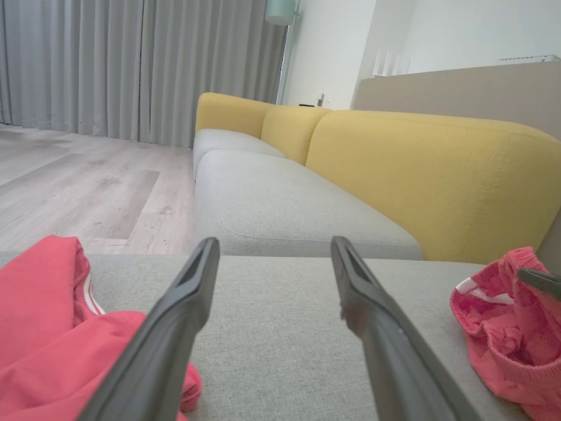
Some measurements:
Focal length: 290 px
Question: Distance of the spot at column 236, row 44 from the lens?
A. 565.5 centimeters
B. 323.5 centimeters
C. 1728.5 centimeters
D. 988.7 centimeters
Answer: B. 323.5 centimeters

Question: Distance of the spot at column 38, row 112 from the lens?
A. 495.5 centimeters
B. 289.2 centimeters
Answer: B. 289.2 centimeters

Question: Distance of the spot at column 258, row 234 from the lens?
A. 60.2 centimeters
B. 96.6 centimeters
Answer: A. 60.2 centimeters

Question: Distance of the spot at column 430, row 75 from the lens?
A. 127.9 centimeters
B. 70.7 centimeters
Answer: A. 127.9 centimeters

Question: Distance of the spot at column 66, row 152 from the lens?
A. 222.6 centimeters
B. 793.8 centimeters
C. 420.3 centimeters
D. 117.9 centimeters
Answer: A. 222.6 centimeters

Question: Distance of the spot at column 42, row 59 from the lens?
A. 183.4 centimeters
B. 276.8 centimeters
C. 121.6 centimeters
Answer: B. 276.8 centimeters

